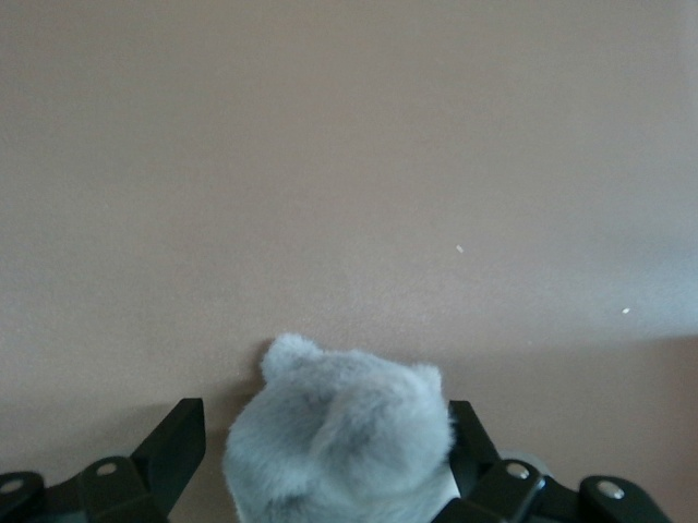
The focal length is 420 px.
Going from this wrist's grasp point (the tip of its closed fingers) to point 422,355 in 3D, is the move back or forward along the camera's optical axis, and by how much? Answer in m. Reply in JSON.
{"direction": "forward", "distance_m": 0.047}

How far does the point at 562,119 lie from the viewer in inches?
11.37

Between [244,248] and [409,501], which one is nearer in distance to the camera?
[409,501]

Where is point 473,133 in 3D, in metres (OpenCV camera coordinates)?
(0.074, -0.081, 0.256)

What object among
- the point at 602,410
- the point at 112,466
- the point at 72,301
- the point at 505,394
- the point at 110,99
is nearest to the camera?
the point at 112,466

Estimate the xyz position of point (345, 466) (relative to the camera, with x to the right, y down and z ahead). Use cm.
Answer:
(-0.2, 5.5, 11.4)

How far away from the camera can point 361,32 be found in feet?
0.79

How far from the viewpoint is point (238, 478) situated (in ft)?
0.42

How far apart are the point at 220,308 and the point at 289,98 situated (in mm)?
112

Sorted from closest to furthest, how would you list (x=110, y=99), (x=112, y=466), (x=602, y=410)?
(x=112, y=466)
(x=110, y=99)
(x=602, y=410)

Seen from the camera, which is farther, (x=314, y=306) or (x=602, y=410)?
(x=602, y=410)

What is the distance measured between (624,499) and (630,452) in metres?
0.20

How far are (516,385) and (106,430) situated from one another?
0.638 feet

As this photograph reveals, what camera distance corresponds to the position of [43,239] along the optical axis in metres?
0.16

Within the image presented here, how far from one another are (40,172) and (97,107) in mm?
37

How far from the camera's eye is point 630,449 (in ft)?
0.82

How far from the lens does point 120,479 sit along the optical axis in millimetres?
104

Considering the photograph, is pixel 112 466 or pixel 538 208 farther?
pixel 538 208

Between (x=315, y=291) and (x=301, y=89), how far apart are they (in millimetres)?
105

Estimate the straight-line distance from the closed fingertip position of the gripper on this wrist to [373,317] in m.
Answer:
0.06

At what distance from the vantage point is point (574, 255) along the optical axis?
265 millimetres

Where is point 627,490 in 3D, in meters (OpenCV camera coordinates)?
(0.064, 0.052, 0.097)

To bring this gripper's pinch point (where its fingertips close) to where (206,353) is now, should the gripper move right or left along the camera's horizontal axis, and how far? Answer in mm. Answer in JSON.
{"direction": "left", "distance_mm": 50}

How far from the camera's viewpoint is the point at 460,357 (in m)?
0.22

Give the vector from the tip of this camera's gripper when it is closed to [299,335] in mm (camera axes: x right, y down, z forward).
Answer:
(-14, -31, 26)

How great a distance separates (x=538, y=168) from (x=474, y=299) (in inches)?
4.11

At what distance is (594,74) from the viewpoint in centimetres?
31.4
